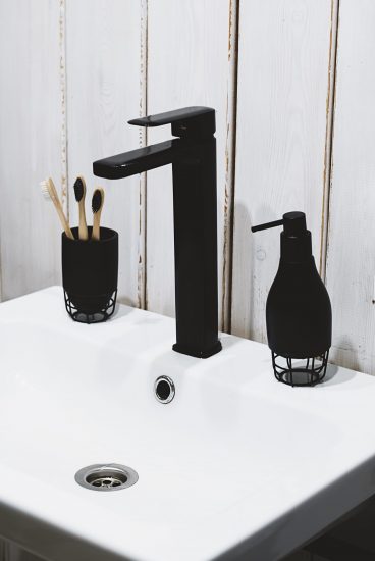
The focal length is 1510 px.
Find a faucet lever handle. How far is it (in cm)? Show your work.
Pixel: (183, 121)
Edges: (129, 120), (214, 122)
Apparent size = √((214 - 129)² + (122 - 120)²) = 85 px
True size ≈ 9.5 cm
Depth = focal length × true size / apparent size = 1510 × 9.5 / 85 = 168.8 cm
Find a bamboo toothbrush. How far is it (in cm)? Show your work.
Pixel: (82, 206)
Edges: (78, 175), (84, 239)
Apparent size = √((84 - 78)² + (239 - 175)²) = 64 px
True size ≈ 7.7 cm
Depth = focal length × true size / apparent size = 1510 × 7.7 / 64 = 181.7 cm
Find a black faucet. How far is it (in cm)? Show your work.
Pixel: (186, 217)
Edges: (170, 111), (205, 356)
Apparent size = √((205 - 170)² + (356 - 111)²) = 247 px
True size ≈ 28.2 cm
Depth = focal length × true size / apparent size = 1510 × 28.2 / 247 = 172.4 cm
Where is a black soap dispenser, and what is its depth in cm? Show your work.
Pixel: (297, 308)
Edges: (292, 212), (303, 384)
Apparent size = √((303 - 292)² + (384 - 212)²) = 172 px
True size ≈ 18.9 cm
Depth = focal length × true size / apparent size = 1510 × 18.9 / 172 = 165.9 cm
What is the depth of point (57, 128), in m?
1.984
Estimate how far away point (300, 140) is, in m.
1.730
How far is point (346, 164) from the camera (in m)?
1.692
